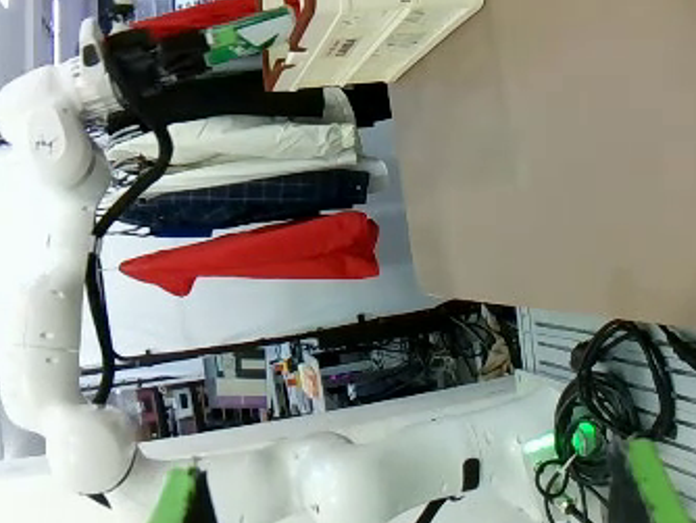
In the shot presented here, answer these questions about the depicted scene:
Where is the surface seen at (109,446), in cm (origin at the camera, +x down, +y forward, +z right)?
(23.5, 90.4, -30.7)

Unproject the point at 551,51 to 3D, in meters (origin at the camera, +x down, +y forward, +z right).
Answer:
(-0.205, 0.685, 0.195)

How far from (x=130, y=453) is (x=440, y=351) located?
2.845 m

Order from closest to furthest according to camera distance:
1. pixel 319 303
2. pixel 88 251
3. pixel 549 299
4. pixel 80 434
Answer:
1. pixel 549 299
2. pixel 80 434
3. pixel 88 251
4. pixel 319 303

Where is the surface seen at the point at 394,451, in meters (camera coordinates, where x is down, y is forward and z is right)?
(0.250, 0.962, 0.059)

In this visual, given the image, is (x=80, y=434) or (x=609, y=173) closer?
(x=609, y=173)

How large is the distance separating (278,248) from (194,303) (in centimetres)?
57.9

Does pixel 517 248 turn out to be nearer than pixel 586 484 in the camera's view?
Yes

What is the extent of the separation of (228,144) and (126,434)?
1.221m

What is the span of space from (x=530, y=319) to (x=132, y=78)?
0.684 m

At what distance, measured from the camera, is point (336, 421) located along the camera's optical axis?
2134 millimetres

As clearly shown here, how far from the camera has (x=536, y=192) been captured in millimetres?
759

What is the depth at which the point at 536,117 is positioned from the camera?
735 mm

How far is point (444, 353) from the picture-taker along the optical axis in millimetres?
3587

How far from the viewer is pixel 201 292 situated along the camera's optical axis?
262.3 cm

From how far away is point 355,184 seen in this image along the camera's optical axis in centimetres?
222.4

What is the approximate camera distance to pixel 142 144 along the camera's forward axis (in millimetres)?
2083

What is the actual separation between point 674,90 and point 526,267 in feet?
1.092

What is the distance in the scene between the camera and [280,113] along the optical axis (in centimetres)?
209.4

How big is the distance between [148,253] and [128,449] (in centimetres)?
155.7

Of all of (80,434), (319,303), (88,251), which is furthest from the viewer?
(319,303)

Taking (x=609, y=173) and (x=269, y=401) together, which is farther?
(x=269, y=401)

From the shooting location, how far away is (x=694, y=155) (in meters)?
0.504
